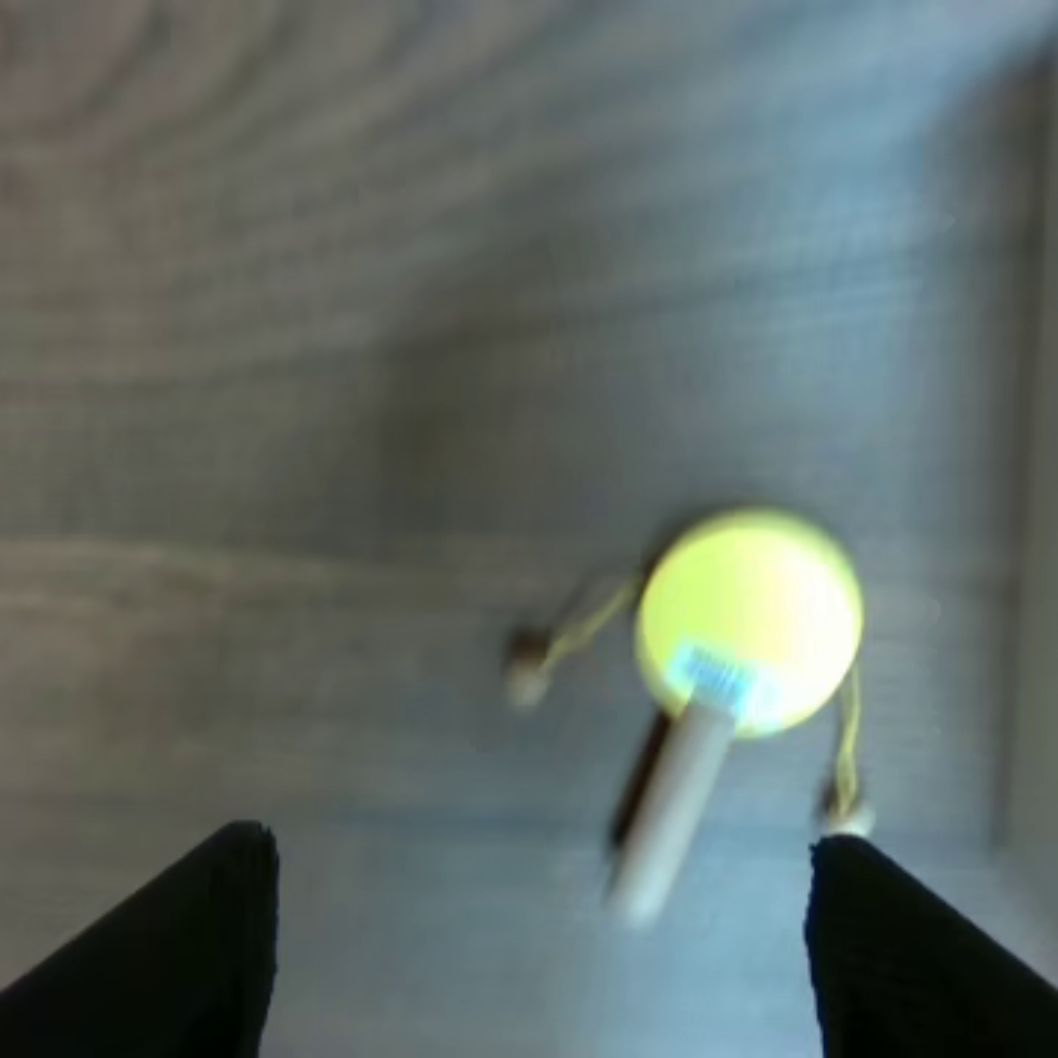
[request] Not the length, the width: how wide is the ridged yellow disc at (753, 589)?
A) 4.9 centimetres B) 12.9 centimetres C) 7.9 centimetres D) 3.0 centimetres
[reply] A
